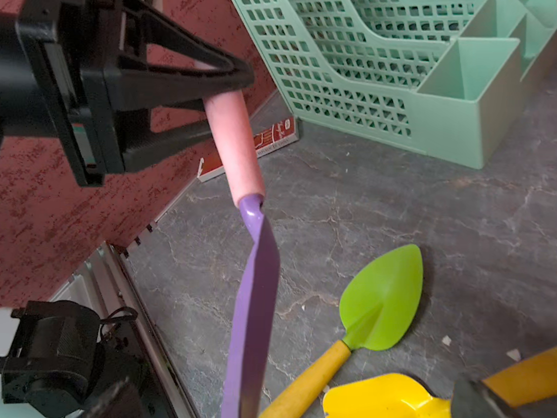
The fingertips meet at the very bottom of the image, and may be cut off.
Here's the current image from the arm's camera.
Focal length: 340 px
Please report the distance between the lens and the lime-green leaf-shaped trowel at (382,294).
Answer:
332 mm
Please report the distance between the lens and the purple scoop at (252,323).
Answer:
123 mm
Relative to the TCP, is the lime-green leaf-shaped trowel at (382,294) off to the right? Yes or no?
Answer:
Yes
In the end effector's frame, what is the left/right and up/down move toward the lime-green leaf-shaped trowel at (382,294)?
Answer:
Right 88 mm, down 130 mm
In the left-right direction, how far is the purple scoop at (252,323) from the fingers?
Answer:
Left 15 mm
